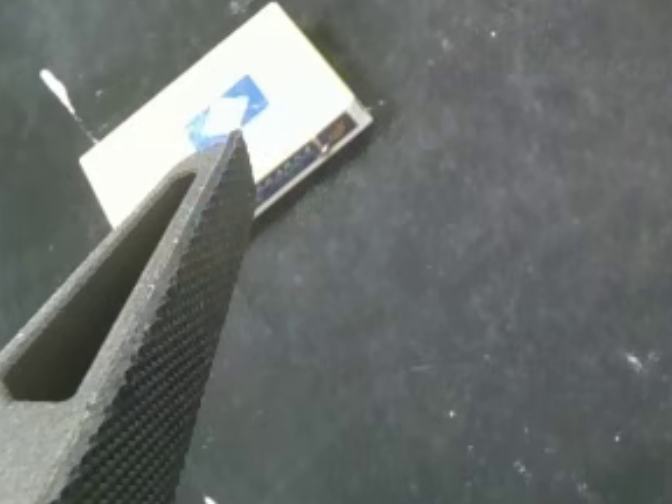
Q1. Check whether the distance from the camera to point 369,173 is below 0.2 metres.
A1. No

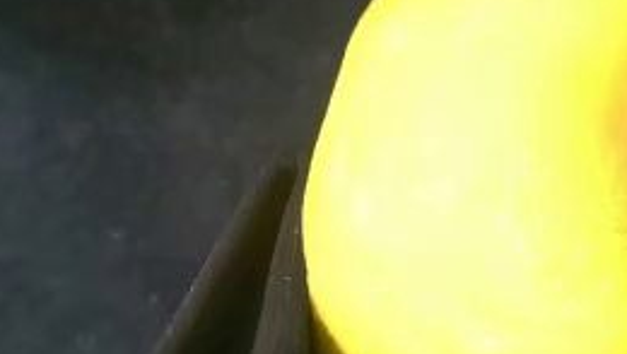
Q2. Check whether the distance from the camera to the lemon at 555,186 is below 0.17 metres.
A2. Yes

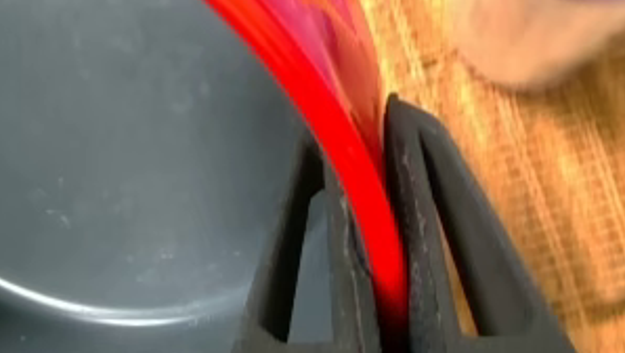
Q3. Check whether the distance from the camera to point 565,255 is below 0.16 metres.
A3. No

